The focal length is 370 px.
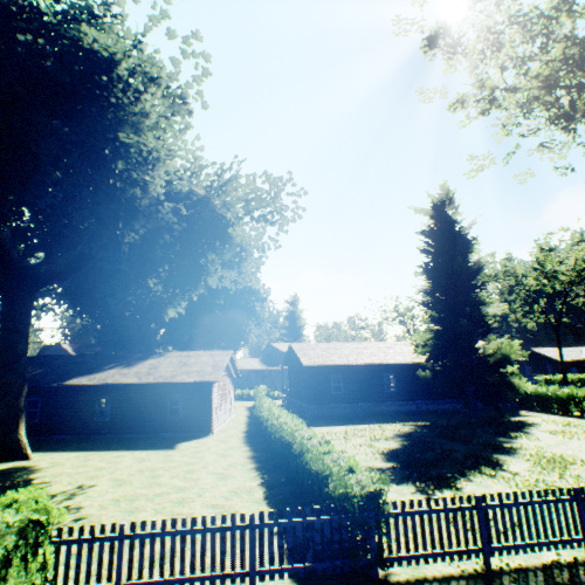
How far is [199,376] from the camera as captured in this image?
84.7ft

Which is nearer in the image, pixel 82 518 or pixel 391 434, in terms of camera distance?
pixel 82 518

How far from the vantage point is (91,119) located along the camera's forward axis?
14.7 m

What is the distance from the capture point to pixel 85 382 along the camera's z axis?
990 inches

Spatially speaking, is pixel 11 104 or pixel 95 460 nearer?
pixel 11 104

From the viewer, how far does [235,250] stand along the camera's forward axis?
23.0 meters

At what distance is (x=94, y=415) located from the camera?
25748 mm

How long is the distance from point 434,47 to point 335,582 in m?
17.3

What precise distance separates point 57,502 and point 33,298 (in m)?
12.7

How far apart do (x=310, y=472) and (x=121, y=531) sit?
5.45 metres

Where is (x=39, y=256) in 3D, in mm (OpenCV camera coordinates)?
(-20939, -2990, 29814)

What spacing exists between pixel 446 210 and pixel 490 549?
31823mm

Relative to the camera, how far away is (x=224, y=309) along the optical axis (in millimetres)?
44744

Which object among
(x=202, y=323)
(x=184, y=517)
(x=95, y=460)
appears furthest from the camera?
(x=202, y=323)

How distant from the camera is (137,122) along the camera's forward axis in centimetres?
1663

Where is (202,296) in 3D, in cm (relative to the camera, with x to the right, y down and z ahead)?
(-1010, 36, 4152)

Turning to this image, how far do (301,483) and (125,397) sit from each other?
700 inches

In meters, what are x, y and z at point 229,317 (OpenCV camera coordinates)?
(-7.87, 3.00, 46.40)

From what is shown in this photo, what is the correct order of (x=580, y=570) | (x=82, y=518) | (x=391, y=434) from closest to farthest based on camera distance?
(x=580, y=570)
(x=82, y=518)
(x=391, y=434)

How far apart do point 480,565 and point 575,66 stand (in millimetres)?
14589

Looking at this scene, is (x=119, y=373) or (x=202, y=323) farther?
(x=202, y=323)

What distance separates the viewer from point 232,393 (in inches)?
1363

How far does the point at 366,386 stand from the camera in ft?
114
